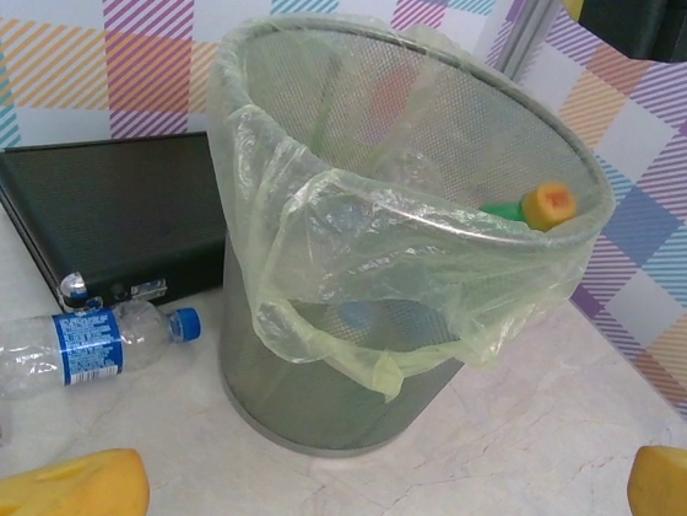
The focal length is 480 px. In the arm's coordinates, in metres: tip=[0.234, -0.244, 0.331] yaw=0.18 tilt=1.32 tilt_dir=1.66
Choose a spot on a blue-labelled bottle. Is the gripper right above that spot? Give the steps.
Blue-labelled bottle: pixel (96, 347)
Spot straight below the gripper: below the image
Gap right in the image ≈ -0.146 m
Gap up in the image ≈ 0.207 m
Image right, in the arm's axes = (cos(yaw), sin(yaw)) = (cos(0.18), sin(0.18)) = (0.984, 0.179)
Image up, in the arm's axes = (-sin(yaw), cos(yaw)) = (-0.179, 0.984)
Move = gap right × image right + gap up × image up = -0.146 × (0.984, 0.179) + 0.207 × (-0.179, 0.984) = (-0.181, 0.178) m
Goal = tip + move = (0.234, -0.244) + (-0.181, 0.178) = (0.053, -0.066) m
Length of the move = √((-0.181)² + 0.178²) = 0.254 m
Lined up (within 0.02 m)? 0.254 ≥ 0.02, so no
